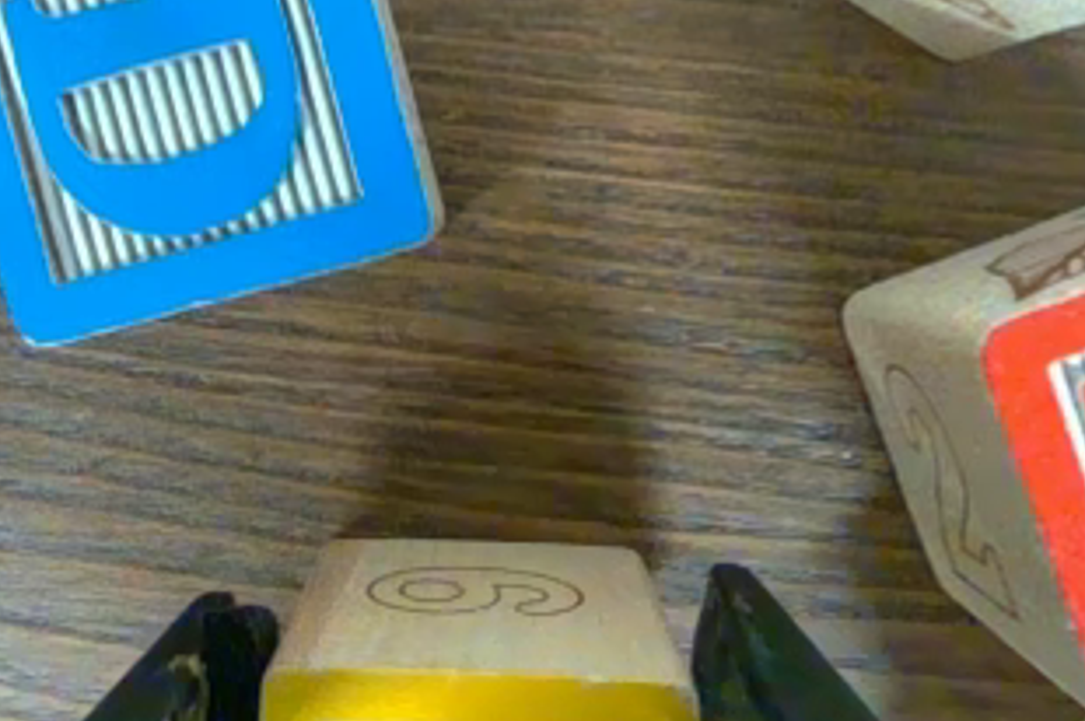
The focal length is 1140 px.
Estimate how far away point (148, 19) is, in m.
0.08
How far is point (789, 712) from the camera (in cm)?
6.8
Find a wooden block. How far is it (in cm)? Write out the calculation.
Pixel: (477, 687)
Endpoints: (264, 710), (694, 710)
Apparent span = 694 - 264 = 430 px
Real span ~ 2.8 cm
Distance from the camera = focal length * real span / apparent span = 1140 * 2.8 / 430 = 7.4 cm
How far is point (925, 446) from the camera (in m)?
0.09
